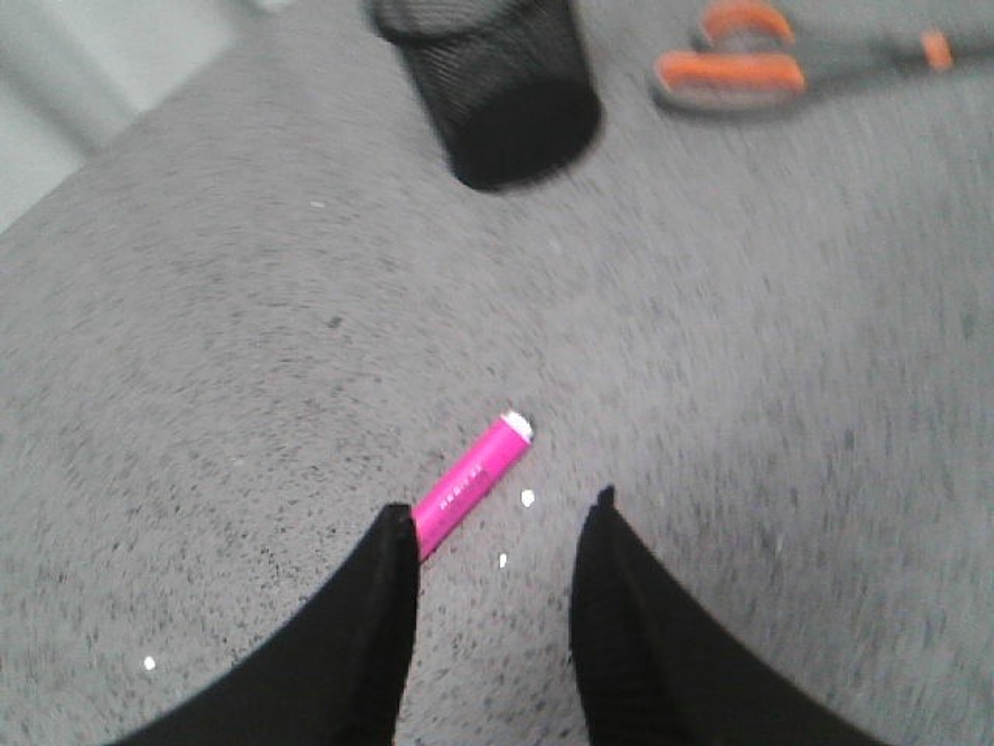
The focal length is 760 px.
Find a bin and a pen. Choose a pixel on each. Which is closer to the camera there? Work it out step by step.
Bin: pixel (505, 86), depth ≈ 31.5 cm
Pen: pixel (474, 481), depth ≈ 28.3 cm
Depths: 28.3 < 31.5
Closer: pen
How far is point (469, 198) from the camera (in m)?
0.38
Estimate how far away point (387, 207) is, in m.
0.39
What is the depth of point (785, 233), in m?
0.31
